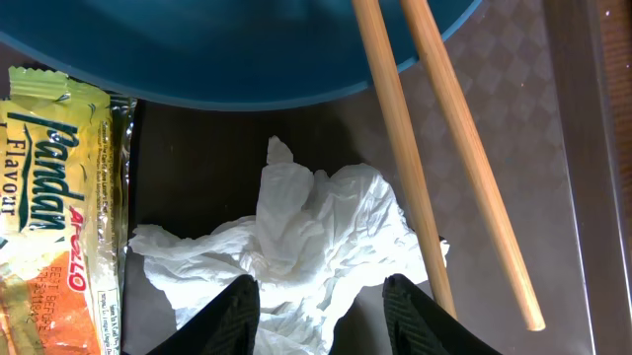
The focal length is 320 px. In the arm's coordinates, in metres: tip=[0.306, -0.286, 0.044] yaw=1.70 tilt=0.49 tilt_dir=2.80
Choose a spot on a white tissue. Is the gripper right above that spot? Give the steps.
White tissue: at (326, 242)
Where the gripper would land: (304, 273)
Gap right in the picture ≈ 0.007 m
Gap up in the picture ≈ 0.011 m
Picture right, in the arm's axes = (cos(yaw), sin(yaw)) = (cos(1.70), sin(1.70)) = (-0.129, 0.992)
Picture up, in the arm's axes = (-sin(yaw), cos(yaw)) = (-0.992, -0.129)
Move = gap right × picture right + gap up × picture up = 0.007 × (-0.129, 0.992) + 0.011 × (-0.992, -0.129) = (-0.012, 0.006) m
Goal = tip + move = (0.306, -0.286) + (-0.012, 0.006) = (0.294, -0.280) m
Distance to move = √((-0.012)² + 0.006²) = 0.013 m
Lined up (within 0.02 m)? 0.013 < 0.02, so yes
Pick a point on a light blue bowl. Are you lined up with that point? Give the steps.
Light blue bowl: at (207, 54)
Where the gripper would land: (304, 273)
Gap right in the picture ≈ -0.035 m
Gap up in the picture ≈ 0.082 m
Picture right, in the arm's axes = (cos(yaw), sin(yaw)) = (cos(1.70), sin(1.70)) = (-0.129, 0.992)
Picture up, in the arm's axes = (-sin(yaw), cos(yaw)) = (-0.992, -0.129)
Move = gap right × picture right + gap up × picture up = -0.035 × (-0.129, 0.992) + 0.082 × (-0.992, -0.129) = (-0.077, -0.045) m
Goal = tip + move = (0.306, -0.286) + (-0.077, -0.045) = (0.229, -0.331) m
Distance to move = √((-0.077)² + (-0.045)²) = 0.089 m
Lined up (within 0.02 m)? 0.089 ≥ 0.02, so no
